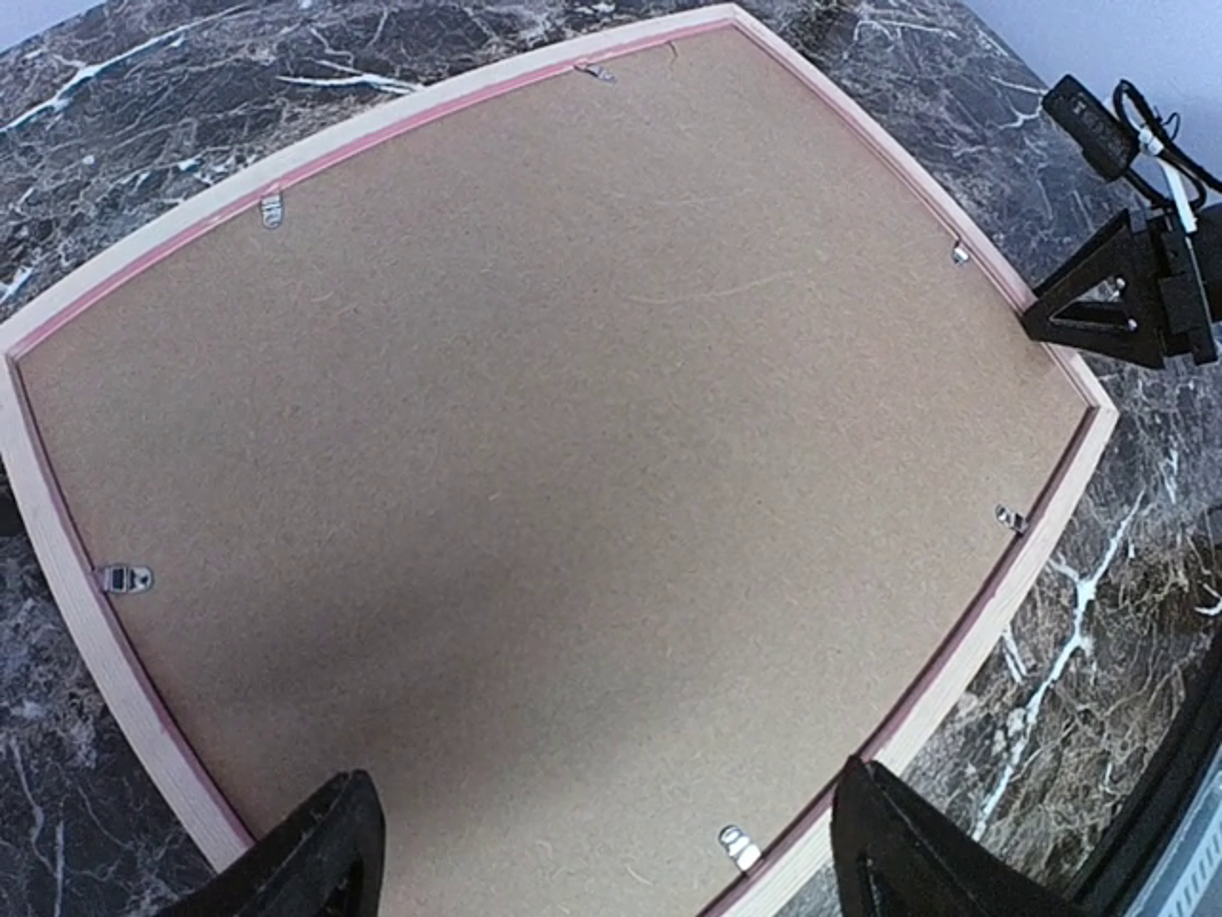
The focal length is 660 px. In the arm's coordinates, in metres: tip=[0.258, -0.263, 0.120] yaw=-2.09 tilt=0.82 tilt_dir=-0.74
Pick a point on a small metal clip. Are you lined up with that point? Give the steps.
Small metal clip: at (739, 849)
Where the gripper would land, going straight down: (533, 760)
Gap right in the image ≈ 0.065 m
Gap up in the image ≈ -0.034 m
Image right, in the arm's axes = (cos(yaw), sin(yaw)) = (cos(-2.09), sin(-2.09)) = (-0.496, -0.868)
Image up, in the arm's axes = (-sin(yaw), cos(yaw)) = (0.868, -0.496)
Move = gap right × image right + gap up × image up = 0.065 × (-0.496, -0.868) + (-0.034) × (0.868, -0.496) = (-0.062, -0.040) m
Goal = tip + move = (0.258, -0.263) + (-0.062, -0.040) = (0.196, -0.303) m
Distance to move = √((-0.062)² + (-0.040)²) = 0.074 m
Lined up (within 0.02 m)? 0.074 ≥ 0.02, so no
